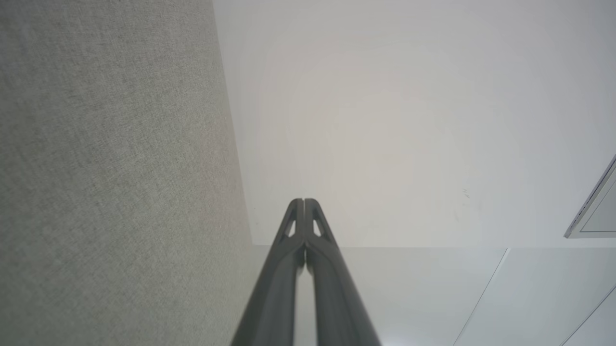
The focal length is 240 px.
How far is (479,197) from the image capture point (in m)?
0.601

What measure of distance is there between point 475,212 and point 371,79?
0.460m

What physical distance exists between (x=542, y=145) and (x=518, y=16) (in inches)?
11.55

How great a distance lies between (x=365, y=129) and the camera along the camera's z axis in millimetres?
546

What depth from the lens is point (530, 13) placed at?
0.410 metres

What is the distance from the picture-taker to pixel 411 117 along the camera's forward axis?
517mm

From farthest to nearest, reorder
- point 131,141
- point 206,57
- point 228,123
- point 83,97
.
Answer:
1. point 228,123
2. point 206,57
3. point 131,141
4. point 83,97

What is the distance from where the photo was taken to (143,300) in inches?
7.12

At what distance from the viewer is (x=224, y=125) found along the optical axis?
35.8 cm

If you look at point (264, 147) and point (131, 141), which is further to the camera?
point (264, 147)

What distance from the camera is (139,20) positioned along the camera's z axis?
0.589ft

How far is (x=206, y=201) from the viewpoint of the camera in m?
0.281

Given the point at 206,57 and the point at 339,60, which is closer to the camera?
the point at 206,57

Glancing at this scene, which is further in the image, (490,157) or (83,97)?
(490,157)

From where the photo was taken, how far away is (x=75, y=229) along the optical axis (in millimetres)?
130

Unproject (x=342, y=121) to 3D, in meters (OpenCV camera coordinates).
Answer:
(0.082, -0.097, 0.545)

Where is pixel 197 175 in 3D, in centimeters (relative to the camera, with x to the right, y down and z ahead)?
(-12.1, 1.3, 25.8)

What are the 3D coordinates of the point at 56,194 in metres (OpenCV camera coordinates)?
(-0.134, 0.017, 0.119)

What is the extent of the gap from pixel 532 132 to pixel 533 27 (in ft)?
0.722

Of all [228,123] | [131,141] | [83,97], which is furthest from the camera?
[228,123]

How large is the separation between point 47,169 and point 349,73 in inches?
19.01

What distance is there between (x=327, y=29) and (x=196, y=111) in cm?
33.5

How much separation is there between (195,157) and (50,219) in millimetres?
145
